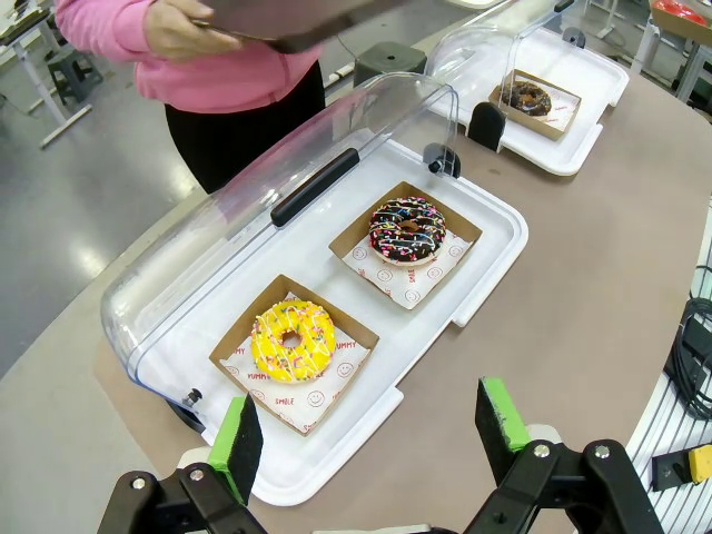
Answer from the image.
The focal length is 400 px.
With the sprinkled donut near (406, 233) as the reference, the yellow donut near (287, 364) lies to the left in the picture.
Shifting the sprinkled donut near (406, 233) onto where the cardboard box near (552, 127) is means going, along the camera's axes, 0.256 m right, 0.186 m up and 0.094 m forward.
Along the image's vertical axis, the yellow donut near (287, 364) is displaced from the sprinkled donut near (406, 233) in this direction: down.
